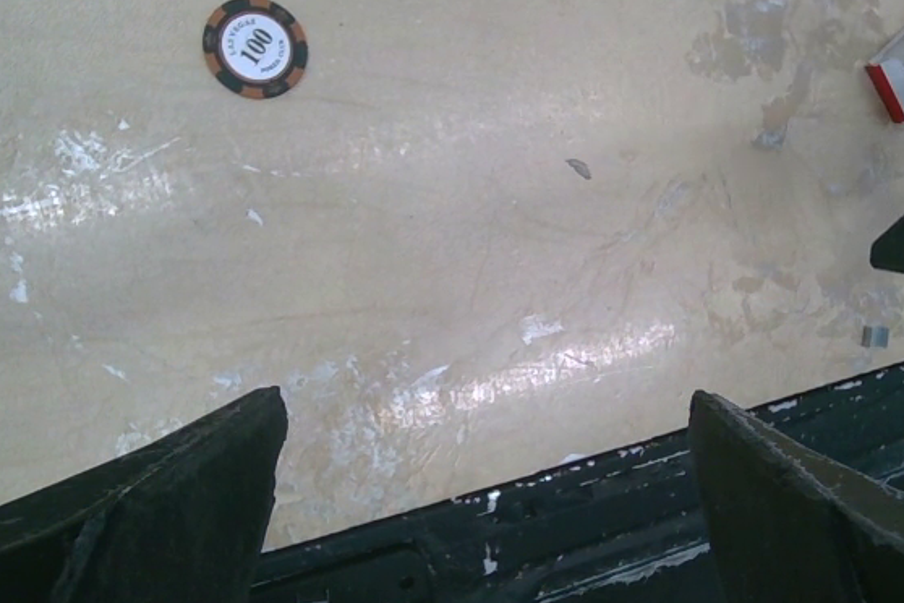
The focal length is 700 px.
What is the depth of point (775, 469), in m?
0.10
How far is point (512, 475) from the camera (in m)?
0.34
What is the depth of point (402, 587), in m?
0.32
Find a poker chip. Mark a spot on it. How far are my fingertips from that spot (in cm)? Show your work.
Where the fingertips would meet: pixel (486, 404), depth ≈ 14.8 cm
Poker chip: pixel (253, 33), depth ≈ 27.9 cm
Ahead = object depth - fingertip depth = 27.9 - 14.8 = 13.1 cm
Right of the fingertips ≈ -10.1 cm
Down from the fingertips ≈ -12.8 cm
Distance = sqrt(ahead^2 + right^2 + down^2) = sqrt(13.1^2 + (-10.1)^2 + (-12.8)^2) = 20.9 cm
